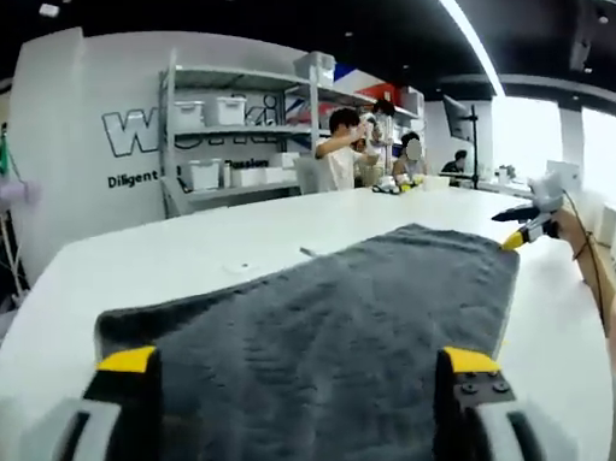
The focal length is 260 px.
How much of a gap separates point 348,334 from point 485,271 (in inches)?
11.38

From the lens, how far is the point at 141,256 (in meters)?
0.483

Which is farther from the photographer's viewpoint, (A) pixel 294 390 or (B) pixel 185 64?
(B) pixel 185 64

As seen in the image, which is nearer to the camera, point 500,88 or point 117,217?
point 117,217

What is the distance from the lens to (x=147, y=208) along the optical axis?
211.9 cm

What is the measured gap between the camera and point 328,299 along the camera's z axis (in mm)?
313

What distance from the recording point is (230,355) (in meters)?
0.213

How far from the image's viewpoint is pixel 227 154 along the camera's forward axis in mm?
2610

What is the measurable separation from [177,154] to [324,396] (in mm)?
2604

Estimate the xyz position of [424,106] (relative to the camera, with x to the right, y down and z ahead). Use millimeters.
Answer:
(2791, -2989, 5073)

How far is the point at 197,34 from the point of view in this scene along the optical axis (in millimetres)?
1985

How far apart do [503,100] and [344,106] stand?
3.686 m

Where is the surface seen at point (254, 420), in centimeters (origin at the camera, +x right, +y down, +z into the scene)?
(-3.9, 13.9, 14.4)

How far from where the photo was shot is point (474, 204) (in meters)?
1.006

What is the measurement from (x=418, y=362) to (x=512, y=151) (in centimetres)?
597.7

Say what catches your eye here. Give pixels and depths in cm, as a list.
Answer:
- dark grey towel [328, 321]: 26.8 cm
- white table [172, 255]: 49.1 cm

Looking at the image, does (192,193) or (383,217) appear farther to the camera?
(192,193)

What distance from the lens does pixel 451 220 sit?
706 millimetres
